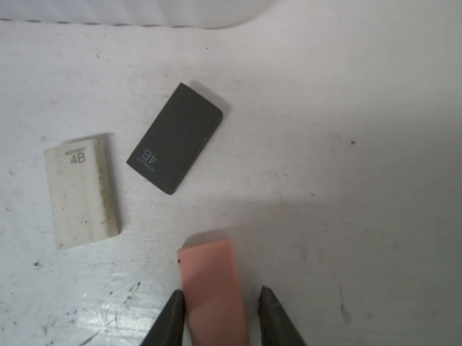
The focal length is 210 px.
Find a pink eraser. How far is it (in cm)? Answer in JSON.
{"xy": [216, 314], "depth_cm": 8.8}
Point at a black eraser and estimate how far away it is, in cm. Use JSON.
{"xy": [164, 155], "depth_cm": 9.5}
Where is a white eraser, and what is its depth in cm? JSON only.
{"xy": [85, 221], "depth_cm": 9.4}
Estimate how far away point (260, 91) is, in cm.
10.6
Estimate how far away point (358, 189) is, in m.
0.101
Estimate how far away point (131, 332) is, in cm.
9.9
